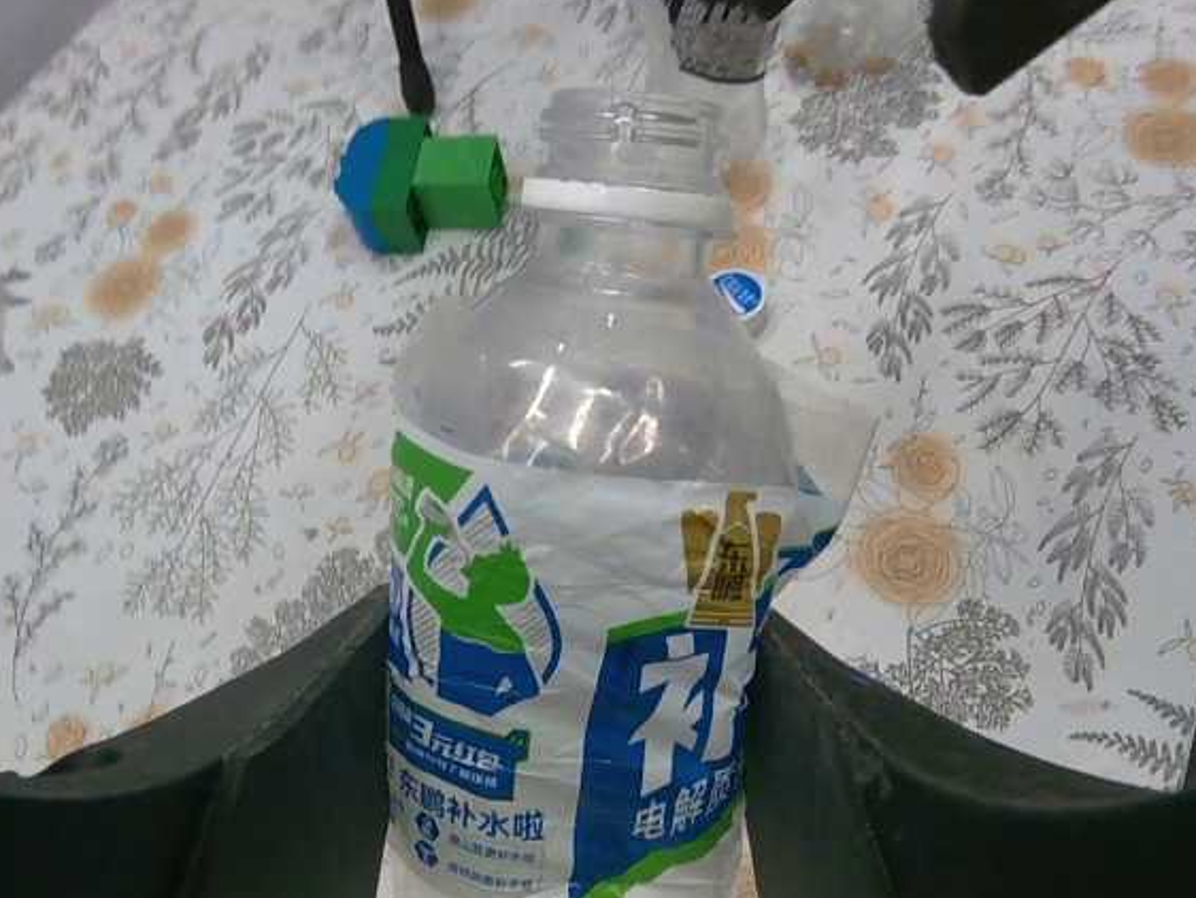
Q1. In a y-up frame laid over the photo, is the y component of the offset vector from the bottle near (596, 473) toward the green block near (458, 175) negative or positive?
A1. positive

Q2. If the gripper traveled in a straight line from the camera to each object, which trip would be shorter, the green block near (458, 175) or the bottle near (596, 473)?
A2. the bottle

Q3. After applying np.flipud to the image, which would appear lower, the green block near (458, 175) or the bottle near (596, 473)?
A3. the green block

